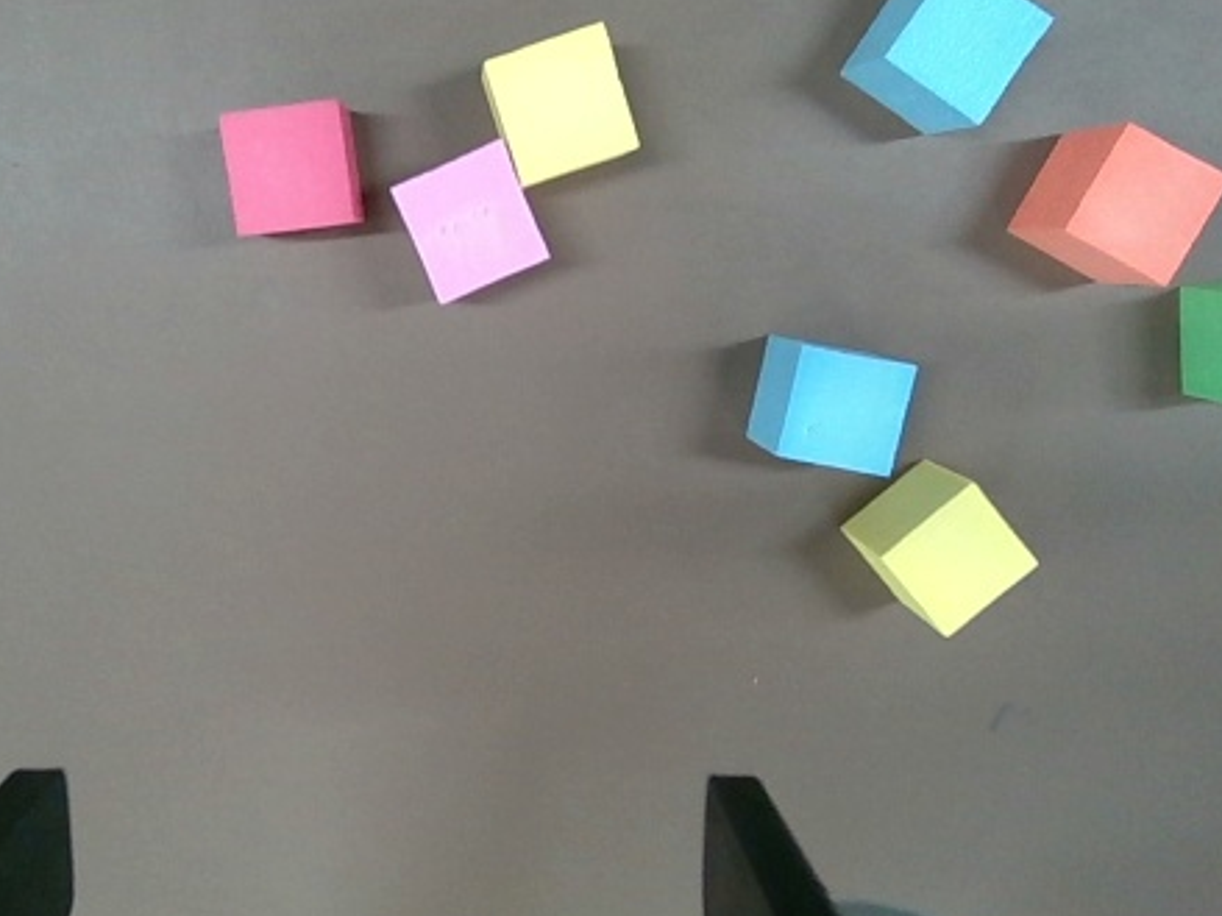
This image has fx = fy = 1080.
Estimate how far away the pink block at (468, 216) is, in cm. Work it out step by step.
Real size ≈ 6.1 cm
Edges: (446, 165), (496, 280)
Size in pixels = √((496 - 446)² + (280 - 165)²) = 125 px
Distance from the camera = focal length · real size / size in pixels = 1080 · 6.1 / 125 = 52.7 cm
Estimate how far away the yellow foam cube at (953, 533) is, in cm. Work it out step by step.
Real size ≈ 6.6 cm
Edges: (890, 586), (989, 505)
Size in pixels = √((989 - 890)² + (586 - 505)²) = 128 px
Distance from the camera = focal length · real size / size in pixels = 1080 · 6.6 / 128 = 55.7 cm
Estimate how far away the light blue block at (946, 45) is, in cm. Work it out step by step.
Real size ≈ 7.2 cm
Edges: (889, 4), (1006, 88)
Size in pixels = √((1006 - 889)² + (88 - 4)²) = 144 px
Distance from the camera = focal length · real size / size in pixels = 1080 · 7.2 / 144 = 54.0 cm
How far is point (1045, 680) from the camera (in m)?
0.645
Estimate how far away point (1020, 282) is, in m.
0.602
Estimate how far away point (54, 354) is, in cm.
60.3
